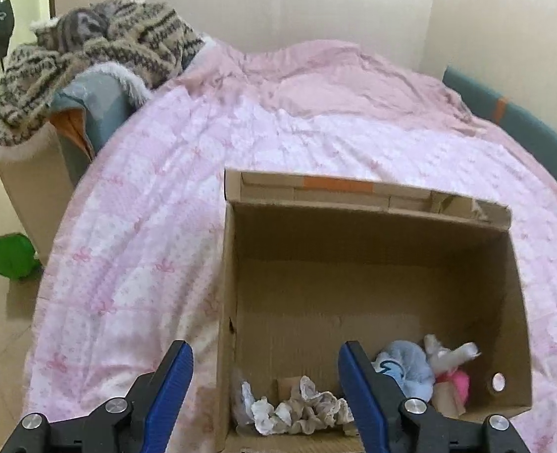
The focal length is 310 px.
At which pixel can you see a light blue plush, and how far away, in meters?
(405, 367), 0.243 meters

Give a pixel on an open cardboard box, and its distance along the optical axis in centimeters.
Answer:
(373,270), 32.3 centimeters

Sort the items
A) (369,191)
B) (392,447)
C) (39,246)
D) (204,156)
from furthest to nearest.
(39,246)
(204,156)
(369,191)
(392,447)

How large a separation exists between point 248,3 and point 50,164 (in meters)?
1.284

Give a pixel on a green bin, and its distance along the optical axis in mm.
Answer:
(7, 255), 738 mm

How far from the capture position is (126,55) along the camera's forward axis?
51.0cm

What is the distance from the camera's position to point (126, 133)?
0.469m

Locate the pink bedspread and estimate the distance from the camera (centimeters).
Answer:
(180, 196), 44.9 centimeters

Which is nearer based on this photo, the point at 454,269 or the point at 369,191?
the point at 454,269

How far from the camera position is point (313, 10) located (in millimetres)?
1341

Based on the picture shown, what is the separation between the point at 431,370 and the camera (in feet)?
0.791

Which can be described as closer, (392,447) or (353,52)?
(392,447)

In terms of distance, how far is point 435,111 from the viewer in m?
1.102

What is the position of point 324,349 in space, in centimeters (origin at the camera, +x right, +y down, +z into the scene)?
(4.6, 11.8, 27.7)

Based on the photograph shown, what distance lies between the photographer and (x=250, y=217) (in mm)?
246

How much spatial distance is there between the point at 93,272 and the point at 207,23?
1.483 m

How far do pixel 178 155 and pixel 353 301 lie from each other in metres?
0.386

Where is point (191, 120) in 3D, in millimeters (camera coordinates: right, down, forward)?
(-195, -247, 650)

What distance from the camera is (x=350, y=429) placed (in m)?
0.193

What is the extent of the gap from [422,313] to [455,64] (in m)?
1.731

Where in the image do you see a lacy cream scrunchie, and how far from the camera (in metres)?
(309,407), 0.215 metres

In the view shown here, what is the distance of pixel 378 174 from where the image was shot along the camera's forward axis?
0.588 meters
